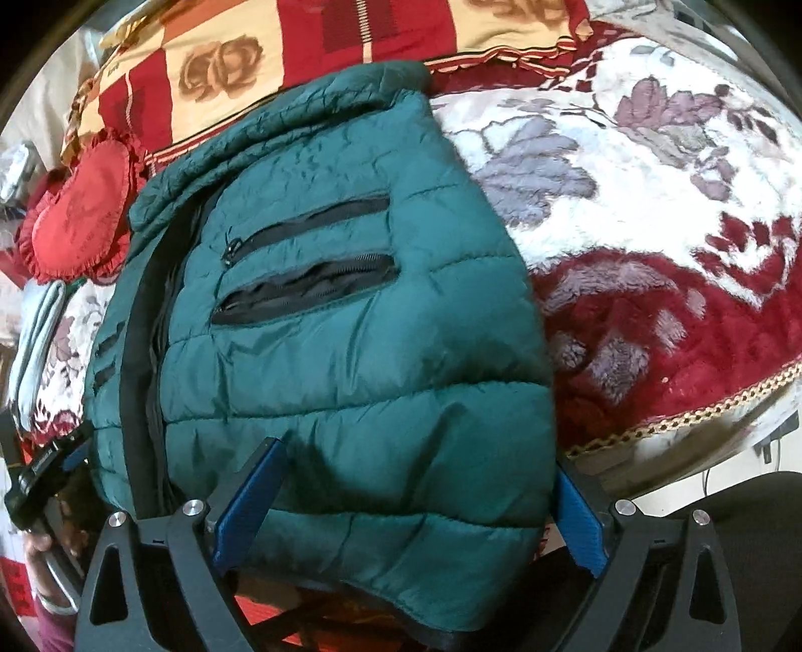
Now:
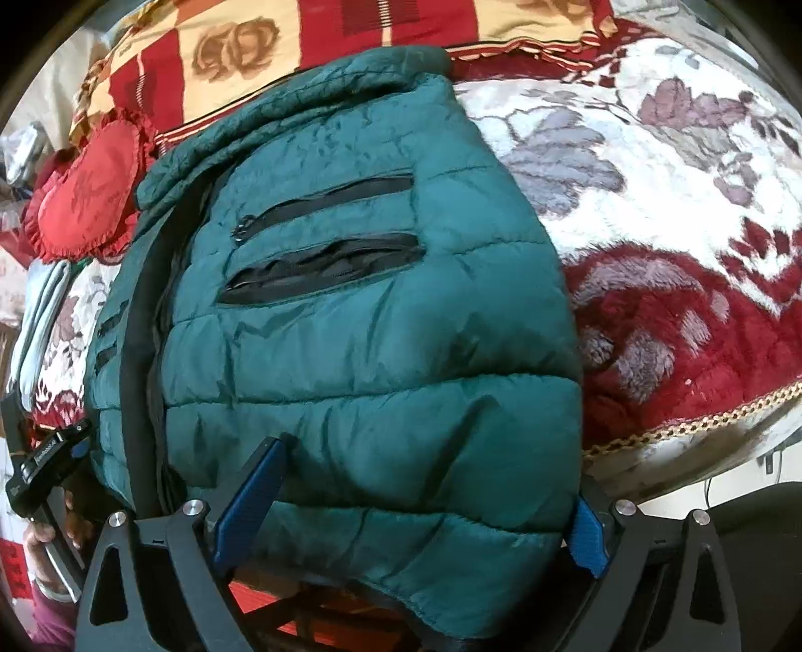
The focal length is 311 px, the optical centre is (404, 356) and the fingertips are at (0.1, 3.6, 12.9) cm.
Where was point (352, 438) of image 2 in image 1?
[337, 447]
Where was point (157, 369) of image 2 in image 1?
[155, 388]
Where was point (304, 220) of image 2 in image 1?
[288, 243]
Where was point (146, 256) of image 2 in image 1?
[140, 277]
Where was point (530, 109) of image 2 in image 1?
[505, 120]
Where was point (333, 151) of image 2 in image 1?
[314, 174]
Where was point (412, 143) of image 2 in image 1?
[388, 164]
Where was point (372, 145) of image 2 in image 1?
[351, 167]
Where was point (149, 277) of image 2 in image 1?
[144, 298]
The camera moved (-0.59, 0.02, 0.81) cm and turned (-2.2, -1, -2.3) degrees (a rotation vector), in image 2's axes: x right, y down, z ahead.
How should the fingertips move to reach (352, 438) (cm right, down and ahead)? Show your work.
Same point in image 1: (337, 447)
Lens distortion: too large to triangulate
Estimated depth ≈ 9.8 cm
Right of the camera = (x - centre x) * depth / focal length = (352 - 404) * 9.8 / 311 = -1.6 cm
Down from the camera = (y - centre y) * depth / focal length = (438 - 356) * 9.8 / 311 = 2.6 cm
Offset = (right, down, depth) - fingertips = (-1.6, 2.6, 9.8) - (0.1, 3.6, 12.9) = (-1.7, -1.0, -3.1) cm
If I closed now, would that point be between the fingertips? maybe
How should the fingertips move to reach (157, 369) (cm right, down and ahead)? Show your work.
Same point in image 1: (155, 388)
Lens distortion: too large to triangulate
Estimated depth ≈ 14.8 cm
Right of the camera ≈ -15.3 cm
Down from the camera ≈ 0.8 cm
Offset = (right, down, depth) - fingertips = (-15.3, 0.8, 14.8) - (0.1, 3.6, 12.9) = (-15.4, -2.8, 1.9) cm
If I closed now, would that point be between the fingertips? no
